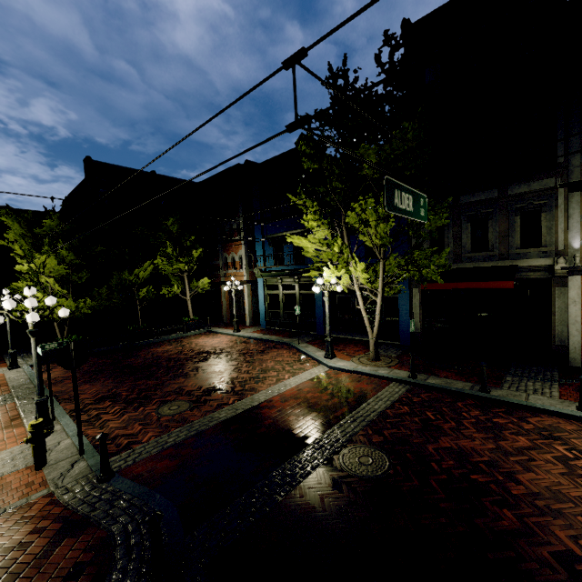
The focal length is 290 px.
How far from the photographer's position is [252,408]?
328 inches

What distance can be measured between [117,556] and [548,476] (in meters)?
7.01

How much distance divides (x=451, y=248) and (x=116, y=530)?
1379cm

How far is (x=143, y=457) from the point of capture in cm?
630

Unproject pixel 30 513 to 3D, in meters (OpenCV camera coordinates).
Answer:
(-4.27, 3.64, 4.77)

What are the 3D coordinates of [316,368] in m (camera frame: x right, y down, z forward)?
(0.99, 3.08, 11.53)

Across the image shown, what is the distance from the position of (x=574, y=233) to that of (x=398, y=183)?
999 cm

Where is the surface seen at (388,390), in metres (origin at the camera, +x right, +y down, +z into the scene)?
(3.05, 3.11, 9.08)

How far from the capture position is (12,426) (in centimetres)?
790

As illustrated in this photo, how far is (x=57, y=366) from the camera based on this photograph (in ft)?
45.6

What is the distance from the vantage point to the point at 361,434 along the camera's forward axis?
676 cm

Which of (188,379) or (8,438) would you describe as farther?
(188,379)

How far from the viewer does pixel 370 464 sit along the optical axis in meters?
5.68

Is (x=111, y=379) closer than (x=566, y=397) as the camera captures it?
No

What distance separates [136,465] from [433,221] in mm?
10395

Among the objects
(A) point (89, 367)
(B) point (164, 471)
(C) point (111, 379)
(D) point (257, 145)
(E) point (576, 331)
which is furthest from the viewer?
(A) point (89, 367)

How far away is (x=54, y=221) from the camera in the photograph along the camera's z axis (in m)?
14.2

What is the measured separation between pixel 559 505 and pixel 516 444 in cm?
166

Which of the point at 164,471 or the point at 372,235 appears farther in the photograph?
the point at 372,235

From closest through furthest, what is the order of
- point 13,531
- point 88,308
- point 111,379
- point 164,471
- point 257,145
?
point 257,145, point 13,531, point 164,471, point 111,379, point 88,308

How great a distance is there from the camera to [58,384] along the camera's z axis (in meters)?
11.4

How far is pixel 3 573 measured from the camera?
12.5ft

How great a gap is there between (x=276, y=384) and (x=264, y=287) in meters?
10.8
